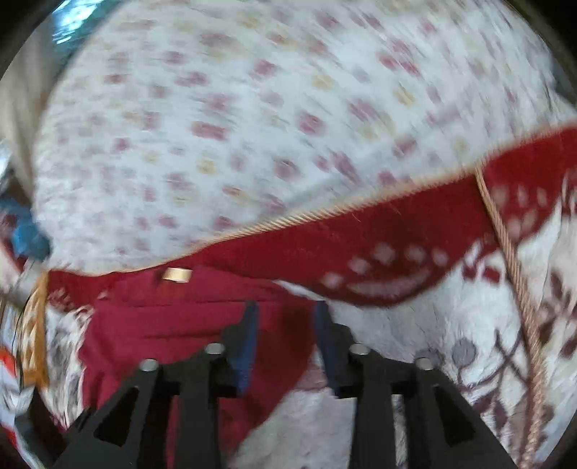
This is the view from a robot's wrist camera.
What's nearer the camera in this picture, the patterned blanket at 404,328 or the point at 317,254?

patterned blanket at 404,328

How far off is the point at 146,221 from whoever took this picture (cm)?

31.4

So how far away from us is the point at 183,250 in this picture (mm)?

333

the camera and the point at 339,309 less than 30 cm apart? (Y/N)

Y

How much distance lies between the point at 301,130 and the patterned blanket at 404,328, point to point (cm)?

22.0

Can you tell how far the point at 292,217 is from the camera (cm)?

27.1

